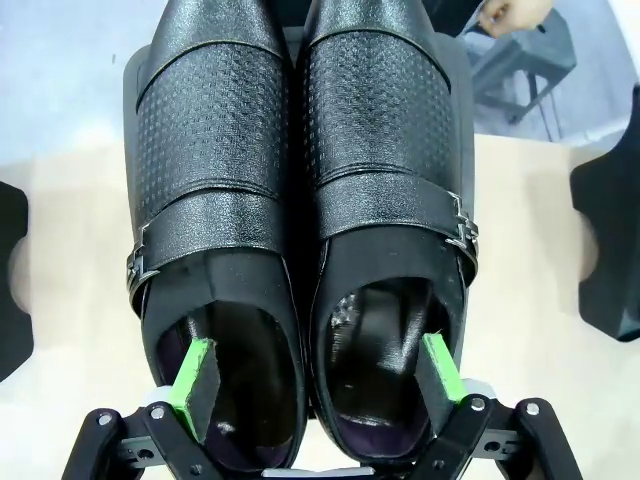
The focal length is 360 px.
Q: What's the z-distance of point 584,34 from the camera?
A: ~126.6 centimetres.
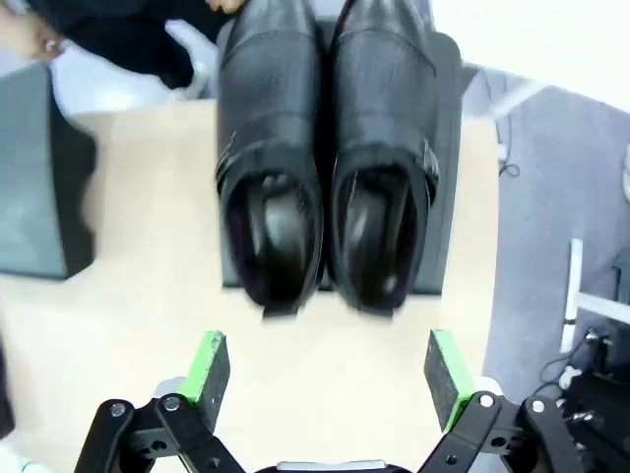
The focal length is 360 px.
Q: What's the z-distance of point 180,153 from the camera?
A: ~38.4 centimetres.
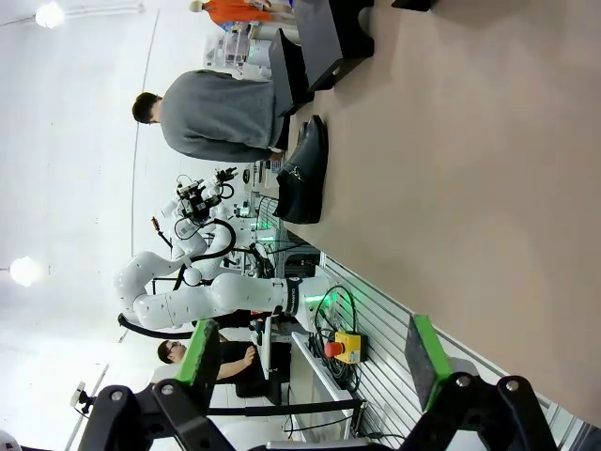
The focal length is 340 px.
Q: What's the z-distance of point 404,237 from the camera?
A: ~45.5 centimetres.
